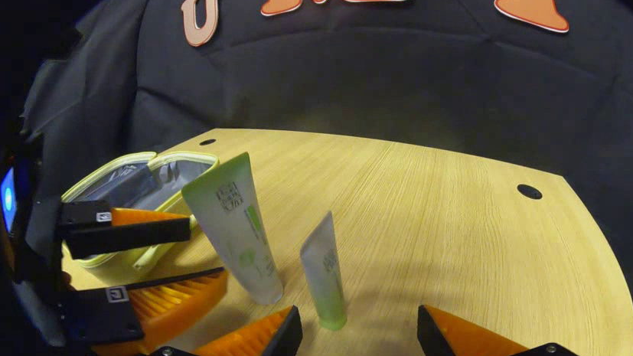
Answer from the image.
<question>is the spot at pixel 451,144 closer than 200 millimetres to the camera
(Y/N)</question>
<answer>N</answer>
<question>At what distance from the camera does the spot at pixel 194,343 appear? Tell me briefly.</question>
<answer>It's about 164 millimetres away.</answer>
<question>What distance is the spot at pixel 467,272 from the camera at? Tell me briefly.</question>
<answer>Maybe 209 millimetres.</answer>
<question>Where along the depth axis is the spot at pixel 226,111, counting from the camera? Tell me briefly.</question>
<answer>Close to 733 millimetres.</answer>
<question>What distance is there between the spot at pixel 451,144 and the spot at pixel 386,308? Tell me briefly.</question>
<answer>I get 431 millimetres.</answer>
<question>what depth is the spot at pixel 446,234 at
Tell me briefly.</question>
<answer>Roughly 267 millimetres from the viewpoint.</answer>
